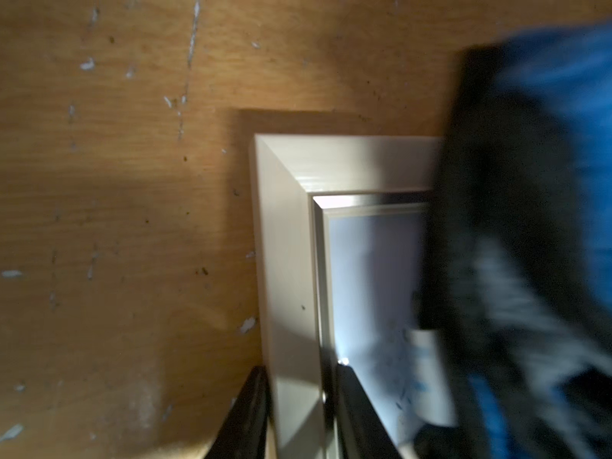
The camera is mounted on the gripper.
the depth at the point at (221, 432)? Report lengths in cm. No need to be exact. I'd estimate 6 centimeters.
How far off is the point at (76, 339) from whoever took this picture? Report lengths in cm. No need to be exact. Looks like 8 centimeters.
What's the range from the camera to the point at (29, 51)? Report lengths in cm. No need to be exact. It's about 7 centimeters away.
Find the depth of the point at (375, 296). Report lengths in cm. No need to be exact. Around 10 centimeters.
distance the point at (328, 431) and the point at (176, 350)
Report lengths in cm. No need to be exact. That's roughly 6 centimeters.
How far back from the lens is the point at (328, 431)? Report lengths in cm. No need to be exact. The point at (328, 431) sits about 8 centimeters away.
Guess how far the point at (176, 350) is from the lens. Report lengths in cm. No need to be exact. Around 9 centimeters.
